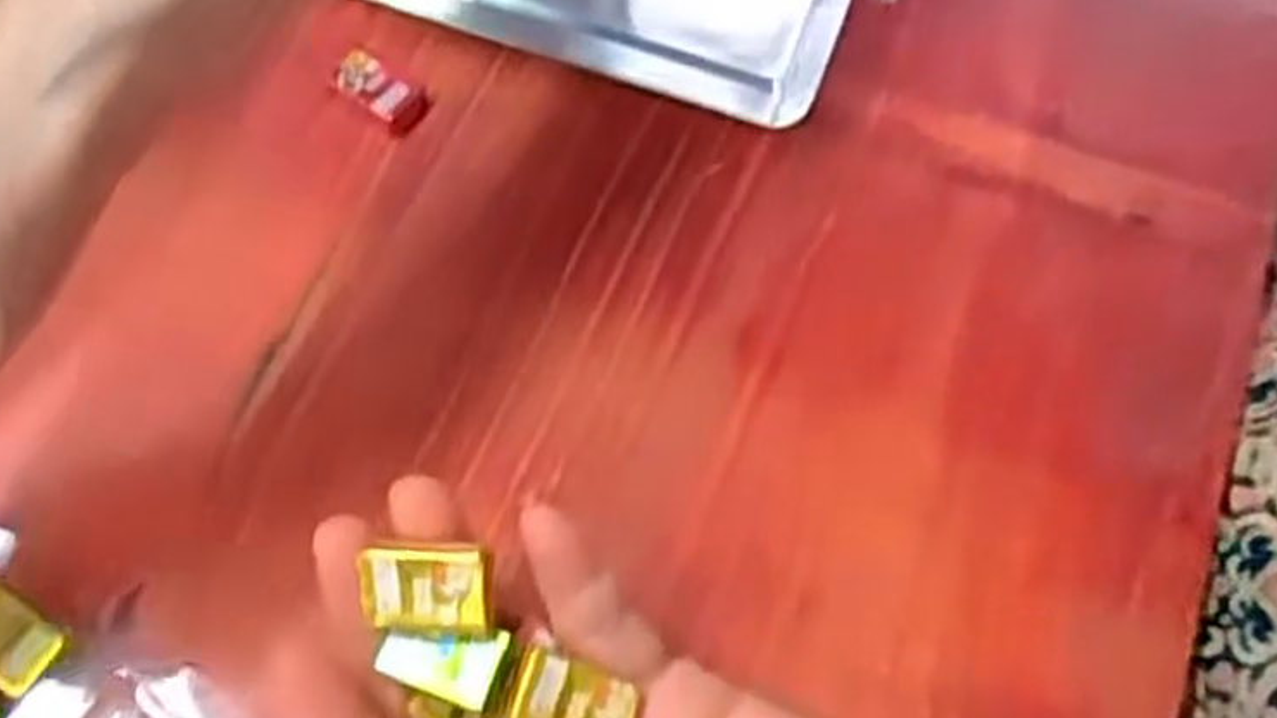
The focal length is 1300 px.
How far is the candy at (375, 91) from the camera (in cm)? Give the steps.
Edge pixels: (339, 61), (421, 120)
Physical size ≈ 2.9 cm
Size in pixels = √((421 − 339)² + (120 − 61)²) = 101 px
Distance from the camera = focal length × physical size / size in pixels = 1300 × 2.9 / 101 = 37.3 cm
